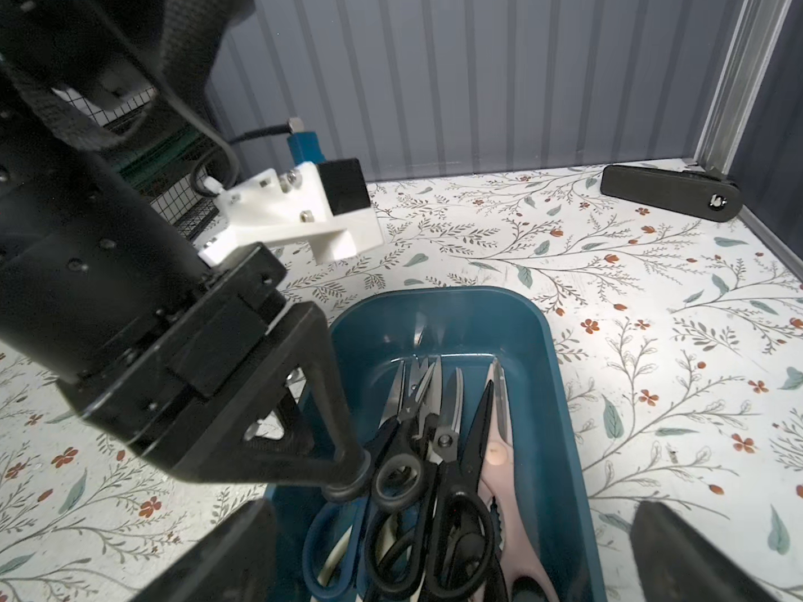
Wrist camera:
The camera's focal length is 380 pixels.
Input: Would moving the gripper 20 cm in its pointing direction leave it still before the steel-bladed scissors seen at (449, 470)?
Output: No.
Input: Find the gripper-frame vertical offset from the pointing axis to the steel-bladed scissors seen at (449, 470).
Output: Down: 10.6 cm.
